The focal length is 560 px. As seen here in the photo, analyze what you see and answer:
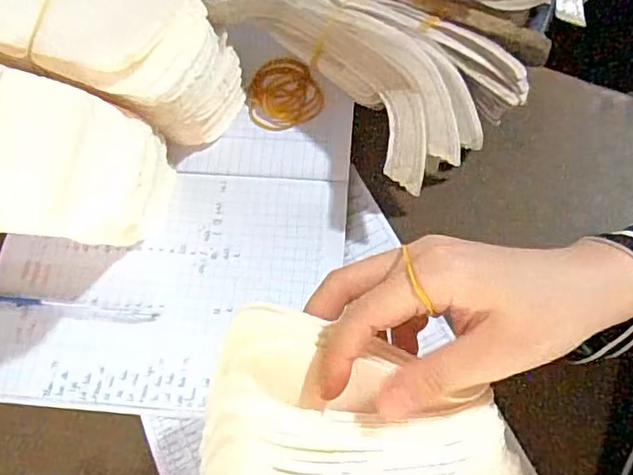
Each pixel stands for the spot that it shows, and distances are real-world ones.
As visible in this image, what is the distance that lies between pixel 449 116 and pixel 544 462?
0.760 ft

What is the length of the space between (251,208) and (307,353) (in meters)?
0.175

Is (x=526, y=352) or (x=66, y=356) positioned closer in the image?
(x=526, y=352)

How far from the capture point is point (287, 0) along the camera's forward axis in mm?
389

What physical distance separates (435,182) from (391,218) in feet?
0.148

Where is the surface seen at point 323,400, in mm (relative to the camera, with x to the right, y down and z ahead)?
(3, 74, 257)

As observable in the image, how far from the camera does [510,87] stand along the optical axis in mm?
387

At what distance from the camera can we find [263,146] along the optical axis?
16.77 inches

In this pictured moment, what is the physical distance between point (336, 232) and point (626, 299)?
193 millimetres

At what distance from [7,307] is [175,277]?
116 millimetres

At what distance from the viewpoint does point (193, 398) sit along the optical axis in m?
0.367

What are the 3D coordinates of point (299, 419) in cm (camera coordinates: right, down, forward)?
(-0.7, 7.5, 23.5)

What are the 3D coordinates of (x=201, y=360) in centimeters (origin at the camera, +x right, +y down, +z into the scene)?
(-7.7, 8.2, 37.6)

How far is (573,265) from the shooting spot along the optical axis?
0.887 feet

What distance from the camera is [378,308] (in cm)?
24.9

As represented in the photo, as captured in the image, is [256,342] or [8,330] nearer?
[256,342]

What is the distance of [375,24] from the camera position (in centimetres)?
39.0

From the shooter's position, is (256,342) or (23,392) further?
(23,392)

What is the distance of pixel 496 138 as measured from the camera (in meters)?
0.431

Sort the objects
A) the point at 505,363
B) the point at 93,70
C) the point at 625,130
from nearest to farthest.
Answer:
the point at 505,363 → the point at 93,70 → the point at 625,130

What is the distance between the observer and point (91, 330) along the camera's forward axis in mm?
386

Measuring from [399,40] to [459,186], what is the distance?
116 mm

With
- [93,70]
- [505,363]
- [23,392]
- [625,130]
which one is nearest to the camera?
[505,363]
